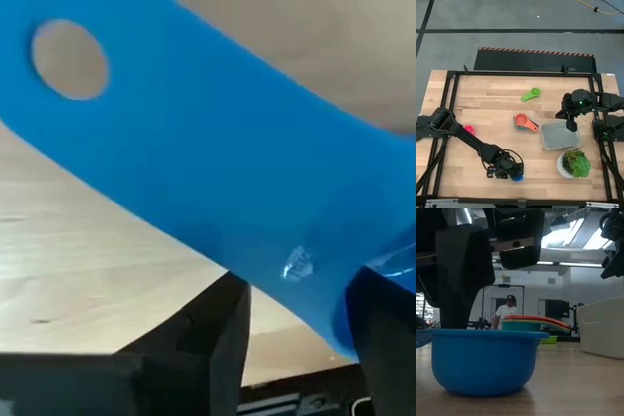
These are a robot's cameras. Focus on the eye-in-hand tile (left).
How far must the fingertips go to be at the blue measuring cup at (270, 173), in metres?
~0.054 metres

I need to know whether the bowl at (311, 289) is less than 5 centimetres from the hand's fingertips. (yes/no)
Yes

